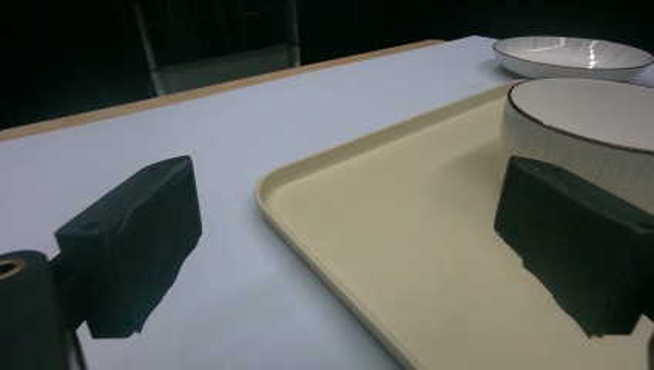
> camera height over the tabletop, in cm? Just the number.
14.1
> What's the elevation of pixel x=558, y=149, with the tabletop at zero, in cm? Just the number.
5.2
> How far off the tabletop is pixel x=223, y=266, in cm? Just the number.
0.0
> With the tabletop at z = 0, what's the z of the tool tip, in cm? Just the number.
8.4
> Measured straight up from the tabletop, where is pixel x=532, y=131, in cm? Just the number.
5.6
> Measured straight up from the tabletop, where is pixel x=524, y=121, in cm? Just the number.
6.0
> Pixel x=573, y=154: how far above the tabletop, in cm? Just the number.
5.2
